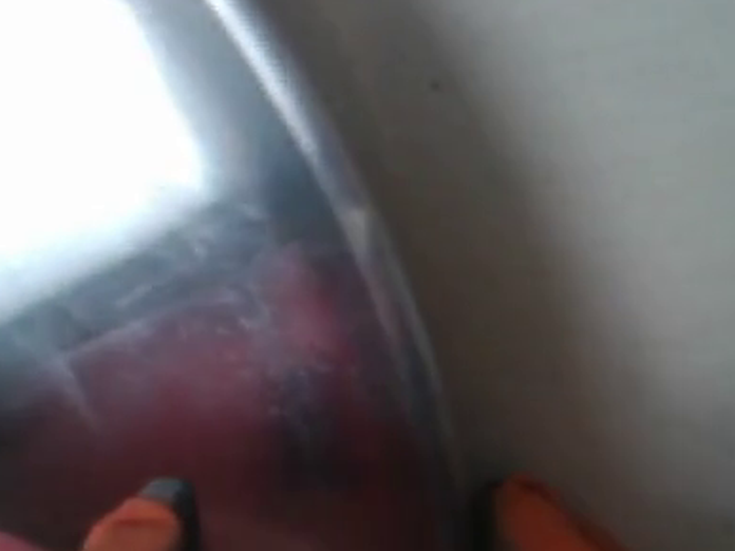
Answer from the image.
> depth of the spot at pixel (18, 204)
11.9 cm
> depth of the spot at pixel (80, 78)
11.1 cm
> depth of the spot at pixel (59, 449)
12.6 cm
> depth of the spot at pixel (549, 434)
10.7 cm
> depth of the spot at pixel (540, 411)
10.7 cm
> depth of the spot at pixel (291, 487)
11.5 cm
> Find the distance between the spot at pixel (18, 204) and the spot at pixel (549, 434).
7.2 cm
> How far does the spot at pixel (540, 411) sit from the spot at pixel (80, 78)?
6.6 cm
